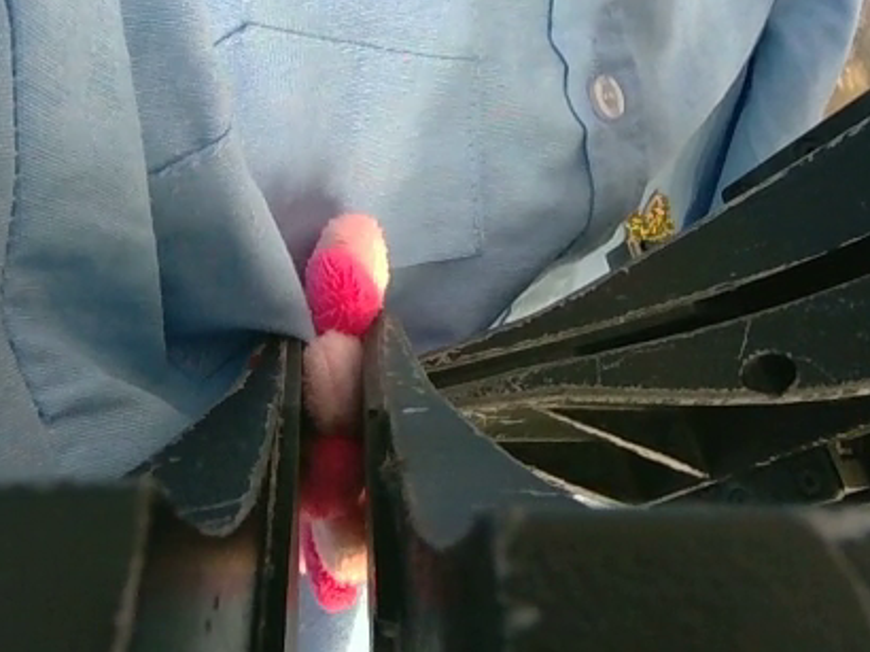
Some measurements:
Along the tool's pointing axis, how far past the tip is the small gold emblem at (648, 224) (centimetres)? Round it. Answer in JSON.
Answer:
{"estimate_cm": 9}
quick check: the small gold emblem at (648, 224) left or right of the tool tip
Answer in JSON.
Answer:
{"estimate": "right"}
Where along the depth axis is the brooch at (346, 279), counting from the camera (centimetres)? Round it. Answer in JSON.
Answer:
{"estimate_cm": 14}
